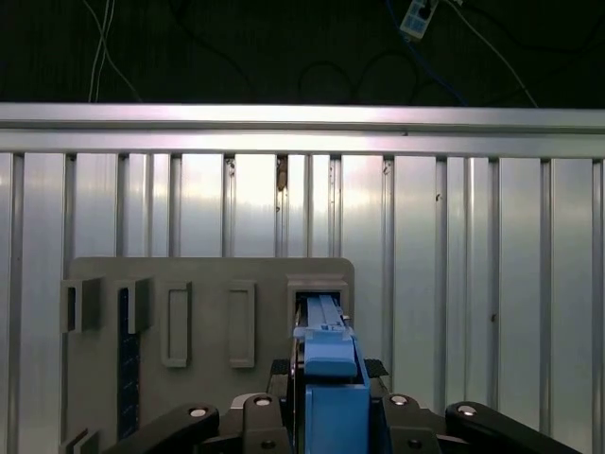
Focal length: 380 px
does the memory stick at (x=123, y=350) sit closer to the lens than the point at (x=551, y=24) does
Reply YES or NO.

YES

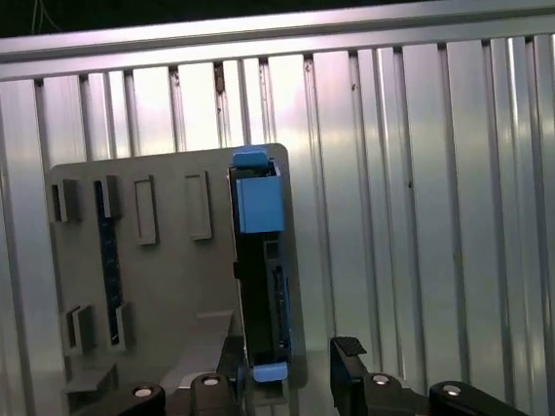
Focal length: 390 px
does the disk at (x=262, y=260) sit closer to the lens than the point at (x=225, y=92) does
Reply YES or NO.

YES

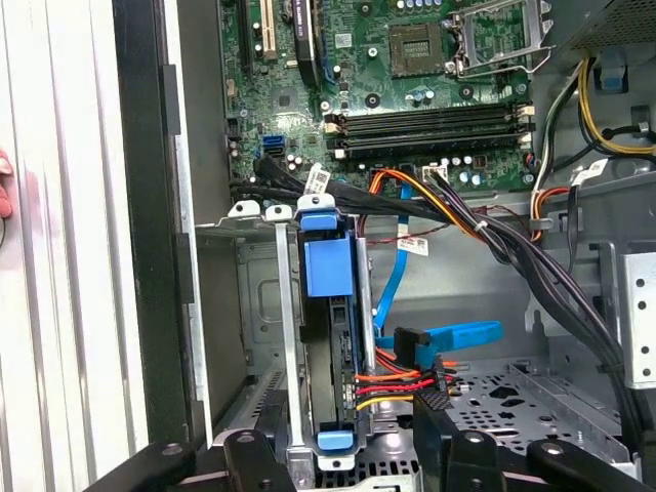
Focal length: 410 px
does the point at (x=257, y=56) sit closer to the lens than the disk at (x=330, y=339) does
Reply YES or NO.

NO

